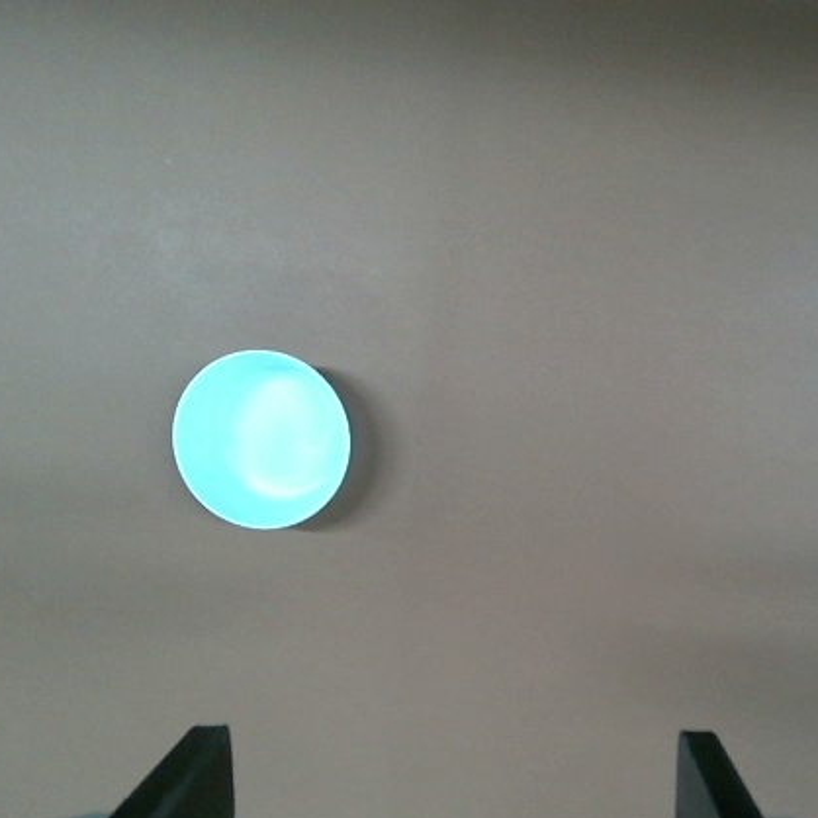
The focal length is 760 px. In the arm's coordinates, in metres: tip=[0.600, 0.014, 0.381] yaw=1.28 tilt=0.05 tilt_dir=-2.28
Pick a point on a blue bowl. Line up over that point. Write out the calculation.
Blue bowl: pixel (261, 429)
Spot straight below the gripper: (514, 503)
Error right in the image ≈ -0.179 m
Error up in the image ≈ 0.056 m
Image right, in the arm's axes = (cos(yaw), sin(yaw)) = (cos(1.28), sin(1.28)) = (0.287, 0.958)
Image up, in the arm's axes = (-sin(yaw), cos(yaw)) = (-0.958, 0.287)
Move = error right × image right + error up × image up = -0.179 × (0.287, 0.958) + 0.056 × (-0.958, 0.287) = (-0.105, -0.155) m
Target = tip + move = (0.600, 0.014) + (-0.105, -0.155) = (0.495, -0.141) m
Distance to move = √((-0.105)² + (-0.155)²) = 0.187 m
Lined up to begin with (within 0.02 m)? 0.187 ≥ 0.02, so no
